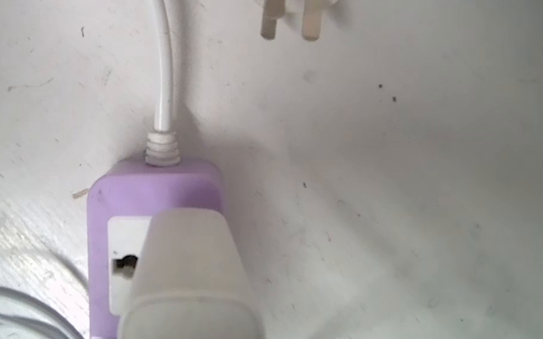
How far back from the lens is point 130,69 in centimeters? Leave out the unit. 15.4
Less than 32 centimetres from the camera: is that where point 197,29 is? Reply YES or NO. YES
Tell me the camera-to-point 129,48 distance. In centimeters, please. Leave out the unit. 15.2
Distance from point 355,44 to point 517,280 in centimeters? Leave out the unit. 11.4
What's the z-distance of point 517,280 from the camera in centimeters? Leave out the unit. 19.4
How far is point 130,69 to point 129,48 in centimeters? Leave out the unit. 0.8
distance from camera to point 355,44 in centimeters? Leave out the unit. 16.8
